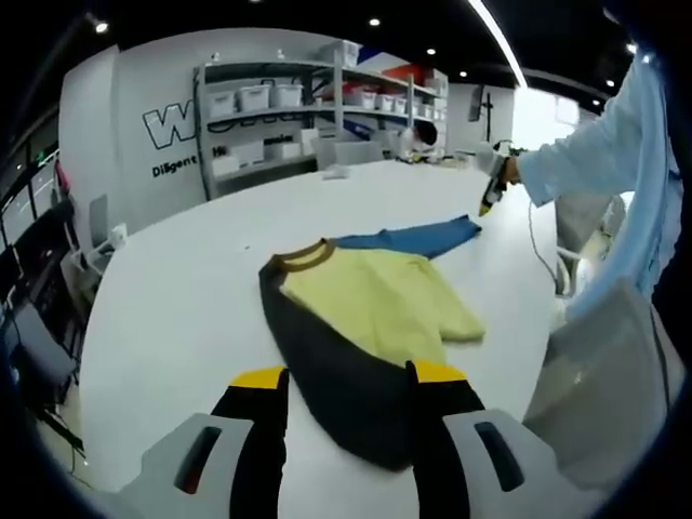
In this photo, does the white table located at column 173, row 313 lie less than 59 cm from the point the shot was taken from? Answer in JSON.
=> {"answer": true}
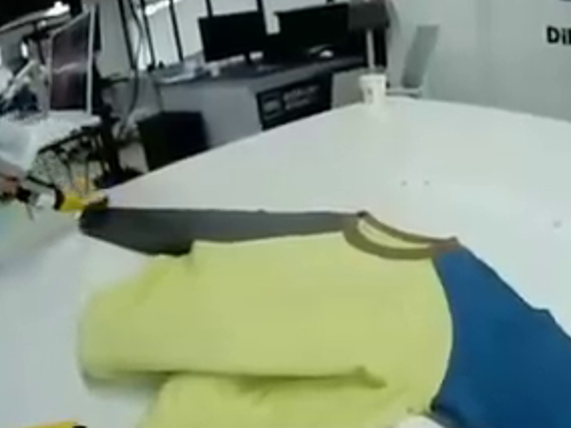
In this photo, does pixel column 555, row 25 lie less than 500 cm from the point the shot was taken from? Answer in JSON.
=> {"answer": true}
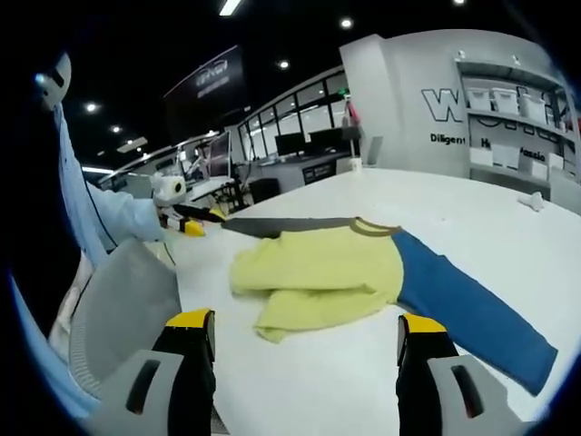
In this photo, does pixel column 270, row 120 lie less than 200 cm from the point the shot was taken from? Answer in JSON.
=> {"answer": false}
